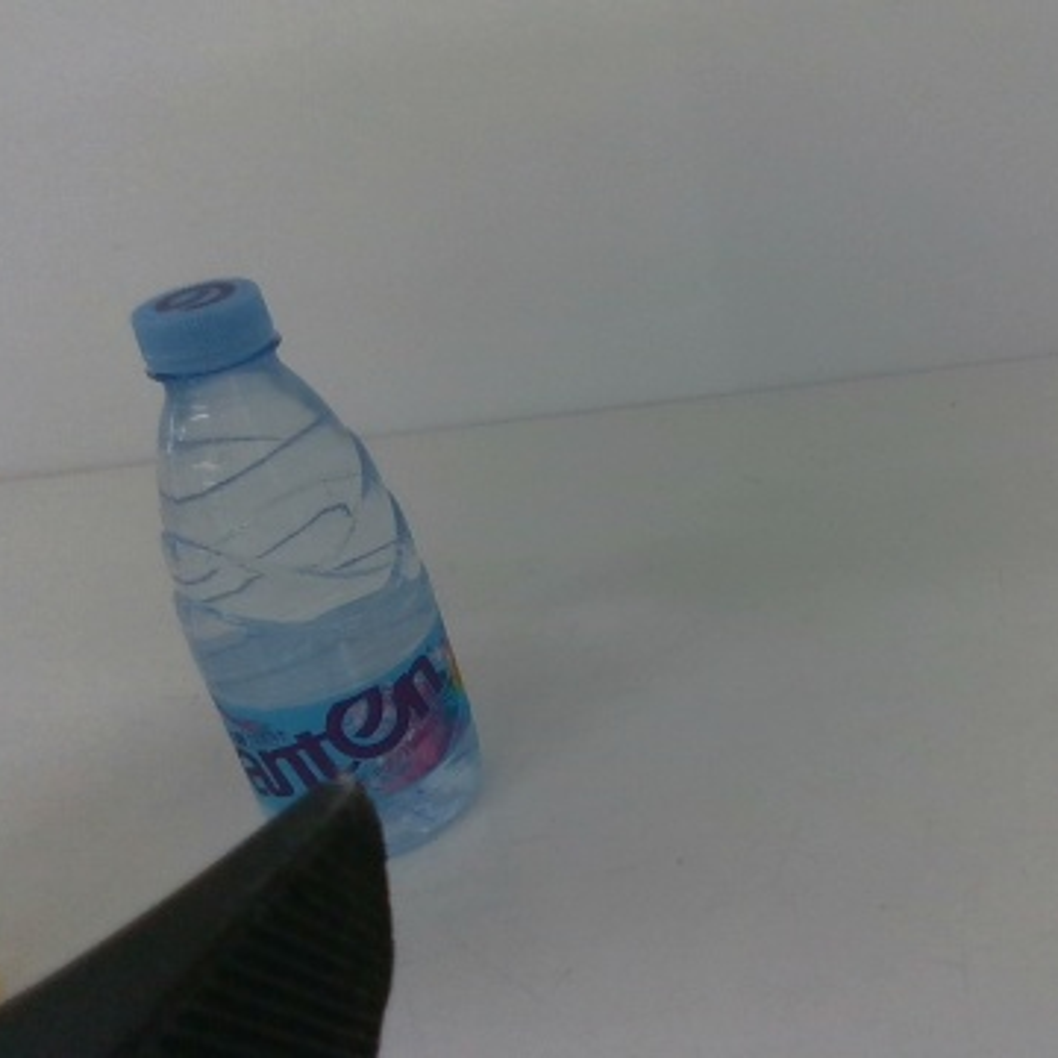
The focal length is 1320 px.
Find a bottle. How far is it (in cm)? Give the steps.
Location: (312, 621)
Endpoints: (184, 289), (400, 851)
Apparent span = √((400 - 184)² + (851 - 289)²) = 602 px
True span ≈ 16.5 cm
Depth = focal length · true span / apparent span = 1320 · 16.5 / 602 = 36.2 cm
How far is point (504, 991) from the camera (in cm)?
33.1
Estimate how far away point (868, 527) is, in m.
0.513
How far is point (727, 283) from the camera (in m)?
0.614
